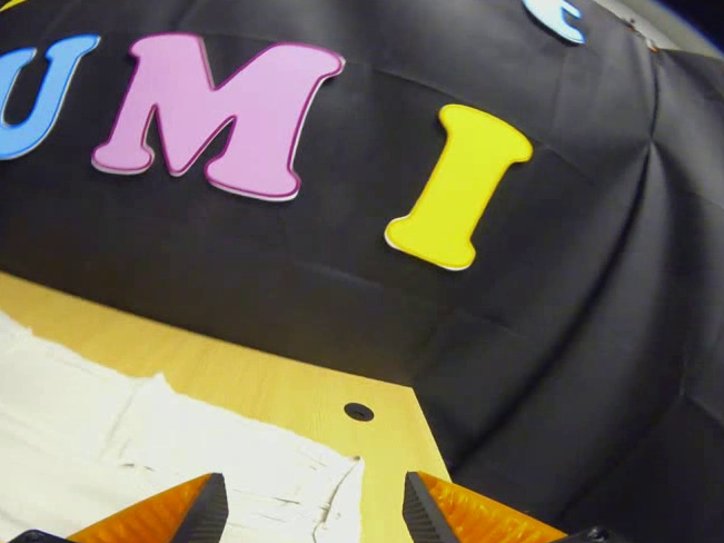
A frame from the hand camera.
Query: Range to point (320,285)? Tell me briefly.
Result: Somewhere near 0.546m.
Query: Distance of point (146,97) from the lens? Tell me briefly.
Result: 0.399m from the camera.
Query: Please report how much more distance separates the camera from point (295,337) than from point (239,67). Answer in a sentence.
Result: Point (295,337) sits 0.164m further back.
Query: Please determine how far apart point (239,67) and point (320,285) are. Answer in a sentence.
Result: I'd say 0.403m.
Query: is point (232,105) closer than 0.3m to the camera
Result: no
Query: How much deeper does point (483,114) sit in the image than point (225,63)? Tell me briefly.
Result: Looks like 0.076m.
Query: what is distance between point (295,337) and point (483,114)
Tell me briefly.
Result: Best guess: 0.518m.
